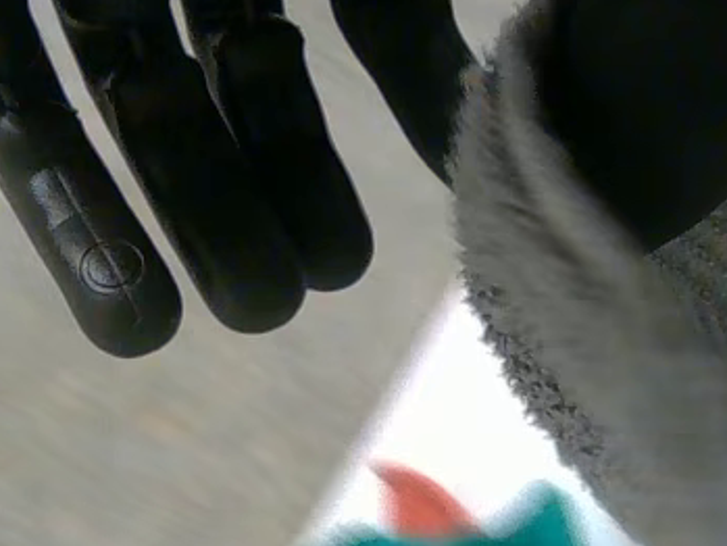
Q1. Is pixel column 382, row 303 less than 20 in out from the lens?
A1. No.

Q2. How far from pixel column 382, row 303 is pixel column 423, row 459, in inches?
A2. 6.1 in.

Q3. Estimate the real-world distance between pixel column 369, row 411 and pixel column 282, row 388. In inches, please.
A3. 3.0 in.

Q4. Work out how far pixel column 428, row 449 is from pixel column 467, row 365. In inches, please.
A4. 2.6 in.

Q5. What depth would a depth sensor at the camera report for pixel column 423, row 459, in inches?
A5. 21.7 in.

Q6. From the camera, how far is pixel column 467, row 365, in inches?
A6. 22.7 in.

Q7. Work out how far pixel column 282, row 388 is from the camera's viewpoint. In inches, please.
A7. 25.3 in.

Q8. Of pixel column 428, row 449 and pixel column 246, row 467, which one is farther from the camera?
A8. Pixel column 246, row 467.

